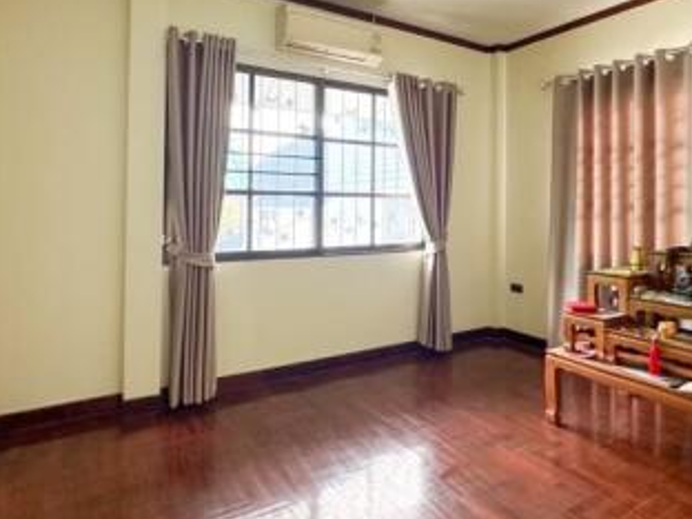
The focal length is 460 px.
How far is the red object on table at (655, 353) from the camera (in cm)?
226.8
